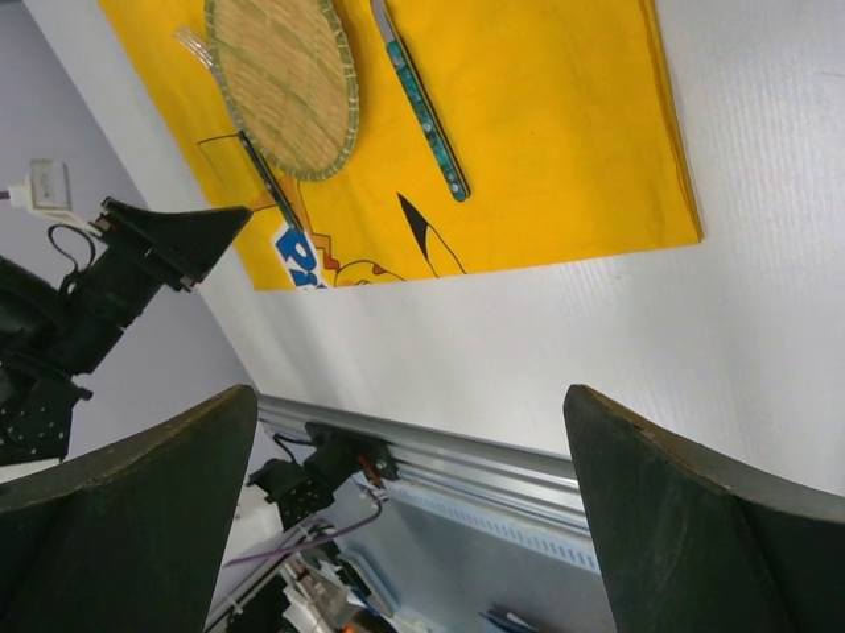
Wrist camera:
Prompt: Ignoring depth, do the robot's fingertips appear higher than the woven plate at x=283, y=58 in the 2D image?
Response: No.

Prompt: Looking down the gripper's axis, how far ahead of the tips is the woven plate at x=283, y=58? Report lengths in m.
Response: Approx. 0.350 m.

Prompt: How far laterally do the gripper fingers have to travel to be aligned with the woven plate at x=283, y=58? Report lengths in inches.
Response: Just about 4.2 in left.

